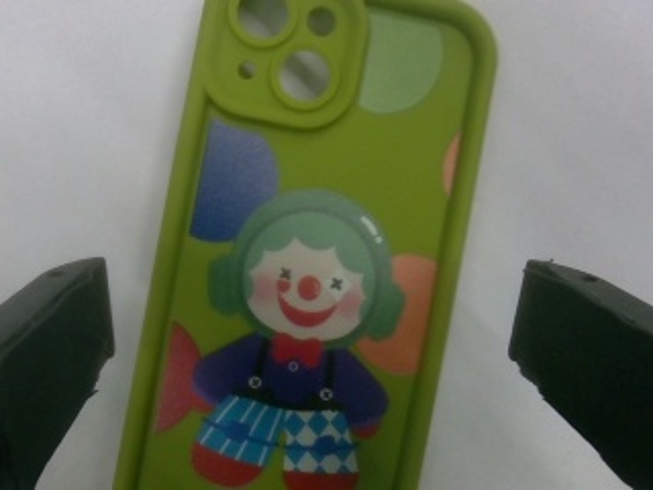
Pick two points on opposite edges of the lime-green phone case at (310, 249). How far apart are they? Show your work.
True span ≈ 7.6 cm
Endpoints: (165, 222), (455, 276)
Span in pixels = sqrt((455 - 165)^2 + (276 - 222)^2) = 295 px
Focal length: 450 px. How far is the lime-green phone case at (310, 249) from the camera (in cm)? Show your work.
Depth = focal length * true span / span in pixels = 450 * 7.6 / 295 = 11.6 cm
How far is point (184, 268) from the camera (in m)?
0.113
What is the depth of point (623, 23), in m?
0.128
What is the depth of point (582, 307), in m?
0.072
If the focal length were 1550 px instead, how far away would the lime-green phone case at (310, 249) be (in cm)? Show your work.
Depth = focal length * true span / span in pixels = 1550 * 7.6 / 295 = 39.9 cm
